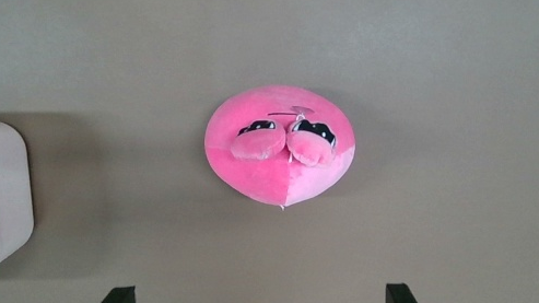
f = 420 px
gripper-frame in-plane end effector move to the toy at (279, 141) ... Right: 3 millimeters, up: 25 millimeters
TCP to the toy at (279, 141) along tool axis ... 274 millimeters
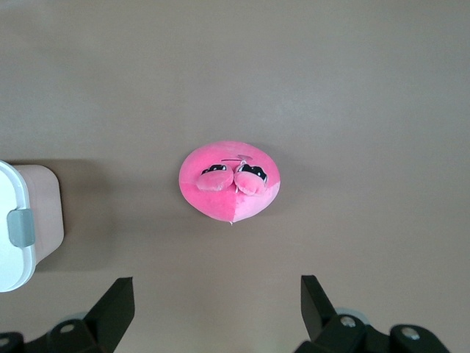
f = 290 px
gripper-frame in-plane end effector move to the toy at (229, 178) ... Right: 3 millimeters, up: 27 millimeters
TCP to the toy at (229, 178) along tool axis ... 274 millimeters
